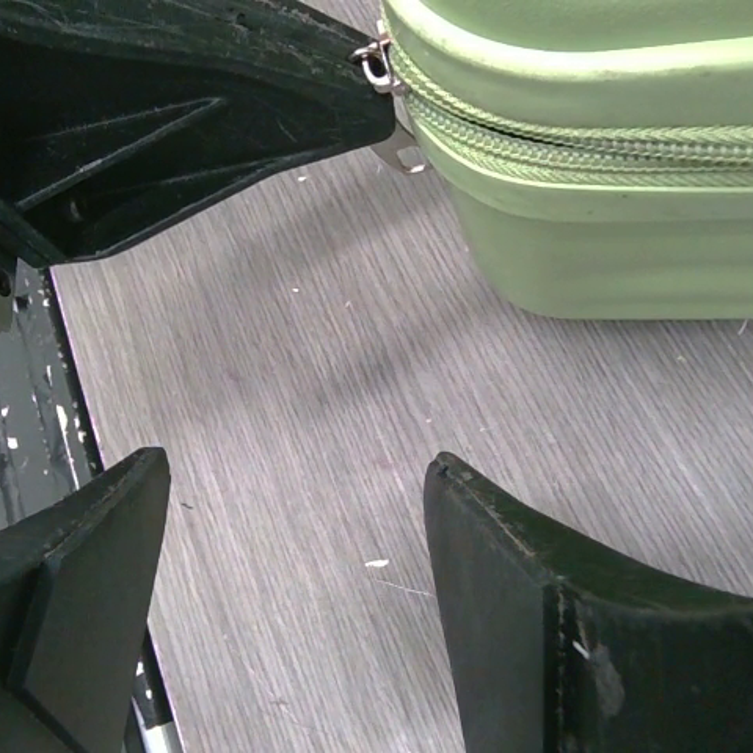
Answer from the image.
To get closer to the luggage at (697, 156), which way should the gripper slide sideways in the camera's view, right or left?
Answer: right
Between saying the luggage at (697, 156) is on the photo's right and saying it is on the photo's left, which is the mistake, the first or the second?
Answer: the second
